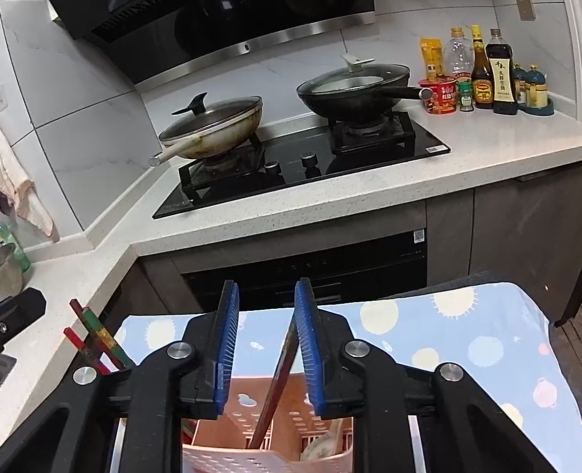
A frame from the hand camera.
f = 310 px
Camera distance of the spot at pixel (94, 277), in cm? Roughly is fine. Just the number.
59
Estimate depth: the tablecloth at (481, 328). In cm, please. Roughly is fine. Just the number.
34
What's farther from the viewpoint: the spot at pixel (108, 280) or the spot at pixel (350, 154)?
spot at pixel (350, 154)
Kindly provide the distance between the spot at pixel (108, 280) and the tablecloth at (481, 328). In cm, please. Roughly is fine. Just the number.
68
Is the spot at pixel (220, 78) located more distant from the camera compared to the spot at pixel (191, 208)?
yes
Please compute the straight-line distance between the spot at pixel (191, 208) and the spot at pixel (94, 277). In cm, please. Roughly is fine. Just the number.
29
